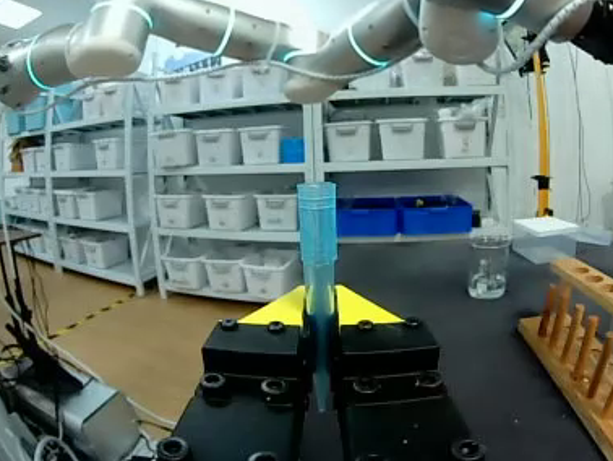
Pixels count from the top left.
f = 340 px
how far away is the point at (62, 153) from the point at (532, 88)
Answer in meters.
3.974 meters.
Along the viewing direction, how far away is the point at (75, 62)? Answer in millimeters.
429 millimeters.
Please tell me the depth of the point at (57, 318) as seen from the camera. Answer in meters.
1.859 meters.
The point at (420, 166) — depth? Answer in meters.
1.824 meters.
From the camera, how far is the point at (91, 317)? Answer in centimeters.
197.4 centimeters.
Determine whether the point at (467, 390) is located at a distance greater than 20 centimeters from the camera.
Yes.
